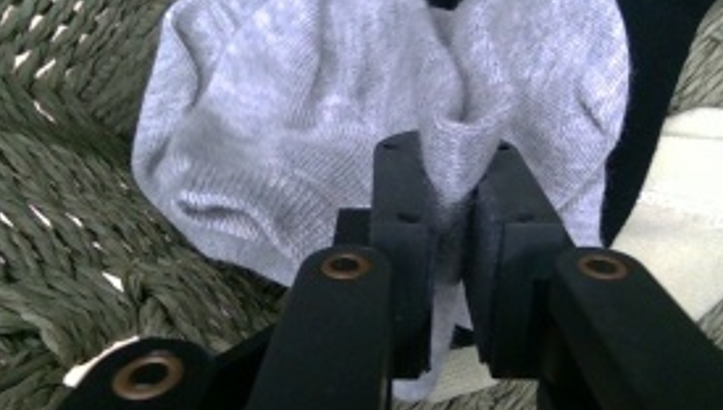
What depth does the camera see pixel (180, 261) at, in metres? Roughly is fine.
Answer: 0.16m.
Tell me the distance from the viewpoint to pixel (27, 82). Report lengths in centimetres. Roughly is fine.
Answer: It's roughly 17cm from the lens.
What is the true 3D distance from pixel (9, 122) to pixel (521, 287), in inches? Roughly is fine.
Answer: 5in or so.
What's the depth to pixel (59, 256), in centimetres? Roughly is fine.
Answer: About 13cm.
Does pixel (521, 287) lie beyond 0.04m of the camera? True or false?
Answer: true
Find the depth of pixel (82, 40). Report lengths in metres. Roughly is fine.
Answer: About 0.18m from the camera.
